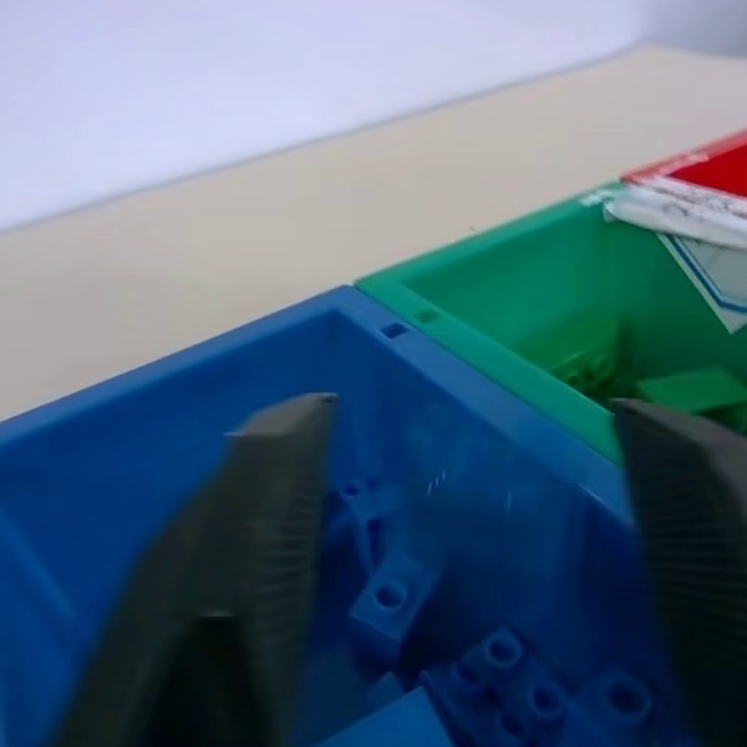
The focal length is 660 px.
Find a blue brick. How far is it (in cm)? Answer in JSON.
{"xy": [400, 589], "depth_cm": 18.7}
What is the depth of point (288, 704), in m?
0.08
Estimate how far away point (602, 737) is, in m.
0.14
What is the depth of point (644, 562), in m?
0.09
